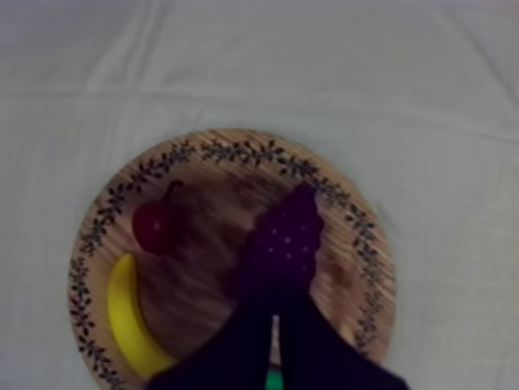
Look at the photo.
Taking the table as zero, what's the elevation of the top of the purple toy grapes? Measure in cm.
5.3 centimeters.

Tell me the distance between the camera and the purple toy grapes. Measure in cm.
31.3 centimeters.

